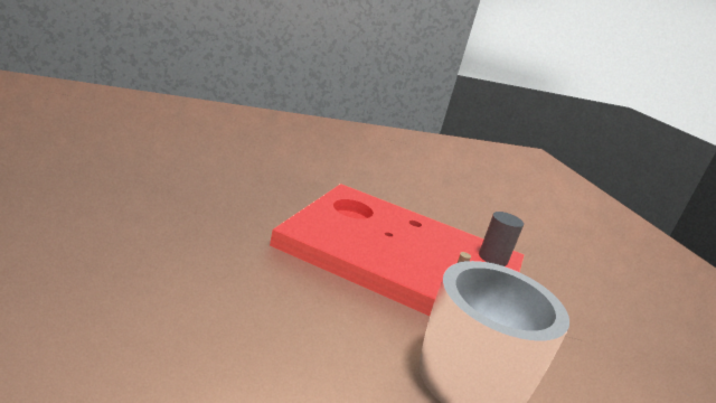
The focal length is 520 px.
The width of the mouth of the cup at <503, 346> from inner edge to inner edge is 3.8cm.
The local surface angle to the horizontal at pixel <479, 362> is 88 degrees.
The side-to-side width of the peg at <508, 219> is 1.7cm.
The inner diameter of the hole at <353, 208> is 2.4cm.
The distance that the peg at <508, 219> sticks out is 2.5cm.
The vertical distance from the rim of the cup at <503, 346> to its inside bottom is 3.5cm.
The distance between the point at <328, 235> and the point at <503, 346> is 11.9cm.
